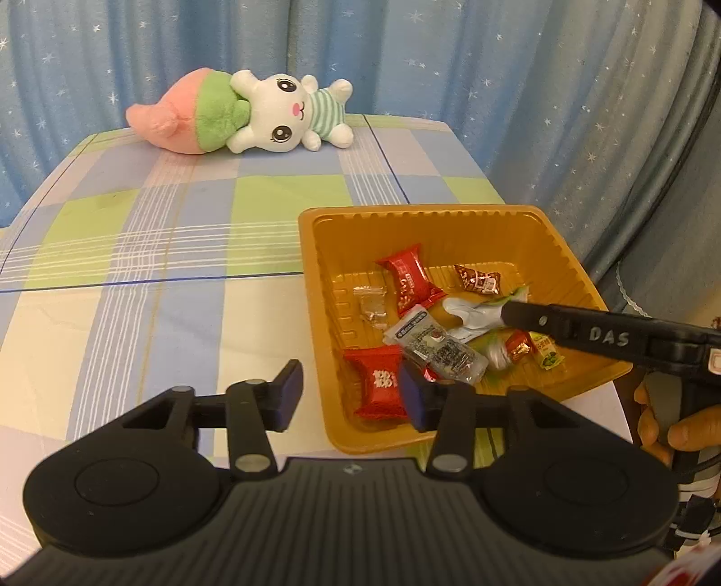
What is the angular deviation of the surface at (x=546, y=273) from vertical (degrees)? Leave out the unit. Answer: 12
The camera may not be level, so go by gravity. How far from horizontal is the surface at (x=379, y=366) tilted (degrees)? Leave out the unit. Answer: 20
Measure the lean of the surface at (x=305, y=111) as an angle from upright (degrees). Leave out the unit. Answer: 23
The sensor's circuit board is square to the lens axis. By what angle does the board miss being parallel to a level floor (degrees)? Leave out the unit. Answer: 38
